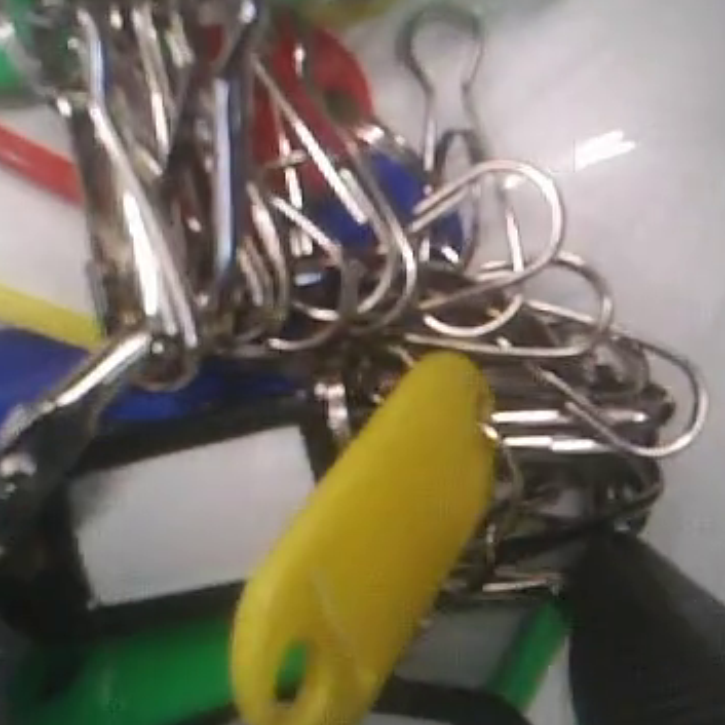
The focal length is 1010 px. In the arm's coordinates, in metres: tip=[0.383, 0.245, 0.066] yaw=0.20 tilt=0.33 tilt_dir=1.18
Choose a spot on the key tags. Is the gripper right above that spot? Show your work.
Key tags: pixel (245, 247)
Where the gripper would land: (279, 595)
Gap right in the image ≈ -0.007 m
Gap up in the image ≈ 0.041 m
Image right, in the arm's axes = (cos(yaw), sin(yaw)) = (cos(0.20), sin(0.20)) = (0.980, 0.199)
Image up, in the arm's axes = (-sin(yaw), cos(yaw)) = (-0.199, 0.980)
Move = gap right × image right + gap up × image up = -0.007 × (0.980, 0.199) + 0.041 × (-0.199, 0.980) = (-0.015, 0.039) m
Target = tip + move = (0.383, 0.245) + (-0.015, 0.039) = (0.368, 0.284) m
Distance to move = √((-0.015)² + 0.039²) = 0.042 m
Lined up (within 0.02 m)? 0.042 ≥ 0.02, so no
